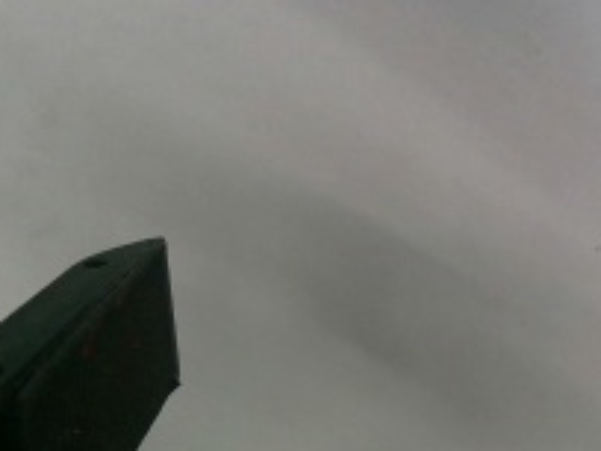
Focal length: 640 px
measured depth of the surface at (325, 313): 14 cm.
camera-to-surface at (455, 254) distance: 13 cm.
d(the surface at (310, 128), the surface at (325, 313)): 4 cm.
estimated depth of the surface at (434, 175): 13 cm.
distance between the surface at (225, 95) and the surface at (455, 254): 6 cm.
depth of the surface at (225, 95): 14 cm.
